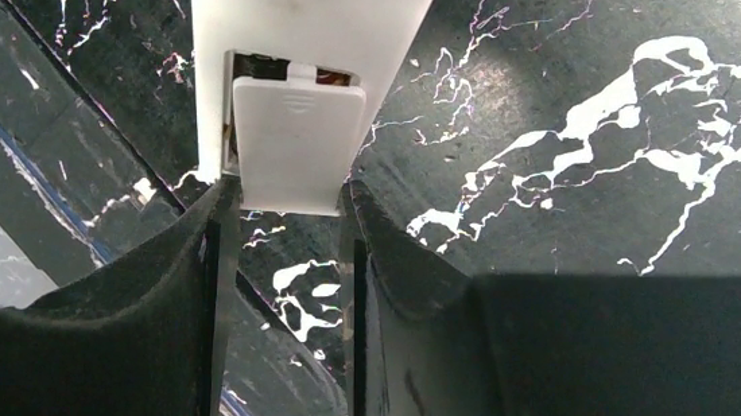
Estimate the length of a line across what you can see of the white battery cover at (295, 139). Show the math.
Physical span ≈ 2.5 cm
Endpoints: (235, 139), (355, 139)
Span in the image = 355 - 235 = 120 px
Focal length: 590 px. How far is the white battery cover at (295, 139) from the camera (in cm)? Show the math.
Distance = focal length × physical span / span in the image = 590 × 2.5 / 120 = 12.3 cm
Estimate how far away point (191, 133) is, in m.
0.263
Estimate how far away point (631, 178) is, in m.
0.202
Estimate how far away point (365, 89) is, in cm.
10.5
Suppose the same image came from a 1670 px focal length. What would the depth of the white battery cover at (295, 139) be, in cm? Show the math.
Distance = focal length × physical span / span in the image = 1670 × 2.5 / 120 = 34.8 cm
